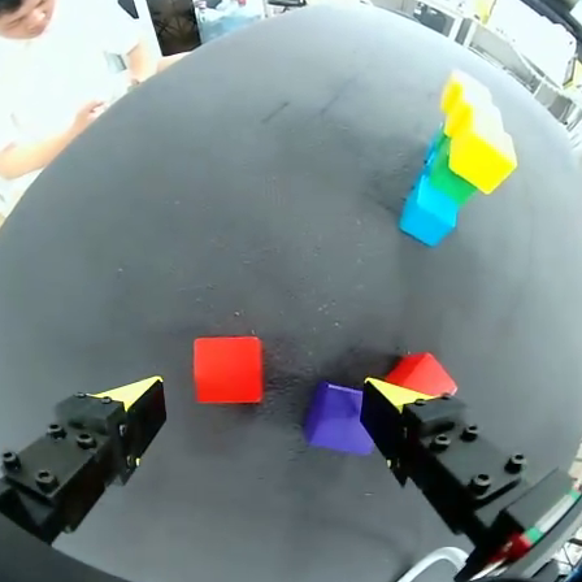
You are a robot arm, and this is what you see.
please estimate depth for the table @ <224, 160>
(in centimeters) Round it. Approximately 19 centimeters.
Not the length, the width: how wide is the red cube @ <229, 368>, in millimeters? About 32 millimeters across.
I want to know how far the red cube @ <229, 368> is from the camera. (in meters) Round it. 0.12 meters or so.
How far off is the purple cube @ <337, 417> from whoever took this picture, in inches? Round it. The purple cube @ <337, 417> sits about 4 inches away.
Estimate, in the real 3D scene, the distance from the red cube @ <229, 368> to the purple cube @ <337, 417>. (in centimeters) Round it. About 5 centimeters.
